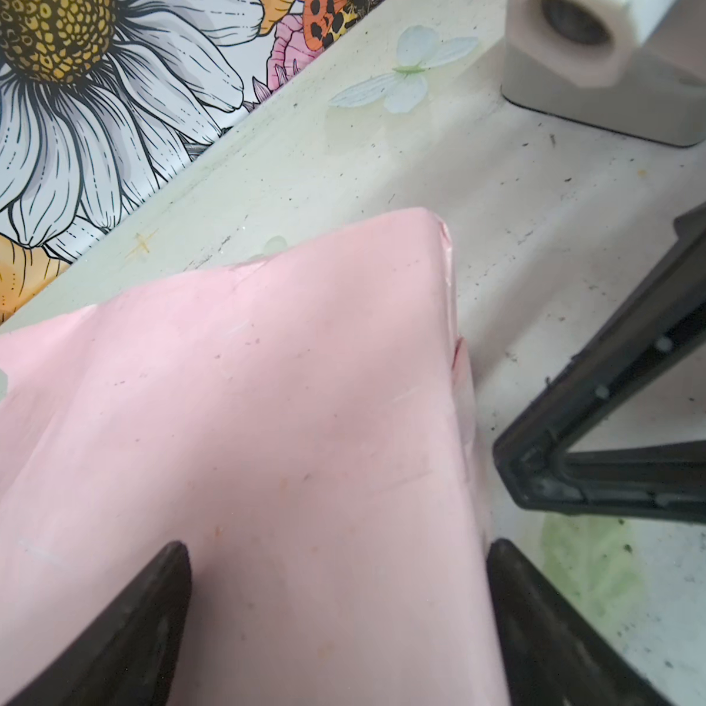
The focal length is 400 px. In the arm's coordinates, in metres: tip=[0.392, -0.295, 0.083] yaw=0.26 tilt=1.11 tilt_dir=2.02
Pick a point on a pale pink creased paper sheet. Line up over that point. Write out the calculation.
Pale pink creased paper sheet: pixel (234, 410)
Going straight down, the gripper lands at: (336, 569)
Error right in the image ≈ -0.028 m
Error up in the image ≈ 0.039 m
Image right, in the arm's axes = (cos(yaw), sin(yaw)) = (cos(0.26), sin(0.26)) = (0.966, 0.257)
Image up, in the arm's axes = (-sin(yaw), cos(yaw)) = (-0.257, 0.966)
Move = error right * image right + error up * image up = -0.028 * (0.966, 0.257) + 0.039 * (-0.257, 0.966) = (-0.037, 0.030) m
Target = tip + move = (0.392, -0.295) + (-0.037, 0.030) = (0.355, -0.265) m
Length of the move = sqrt((-0.037)^2 + 0.030^2) = 0.048 m
Lined up already (within 0.02 m)? 0.048 >= 0.02, so no
